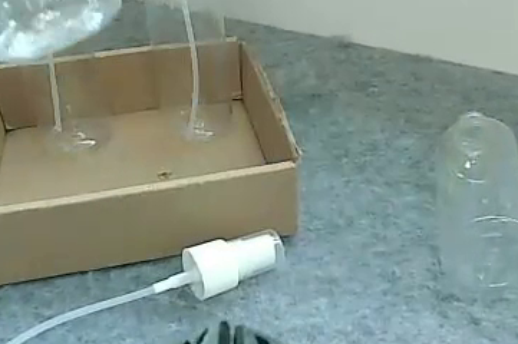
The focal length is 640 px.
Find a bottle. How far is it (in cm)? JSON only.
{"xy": [185, 26], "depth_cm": 33.9}
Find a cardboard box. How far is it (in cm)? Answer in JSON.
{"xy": [29, 209], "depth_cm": 26.4}
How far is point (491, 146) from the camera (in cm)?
34.6
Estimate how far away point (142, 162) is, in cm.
36.1
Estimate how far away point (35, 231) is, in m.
0.27
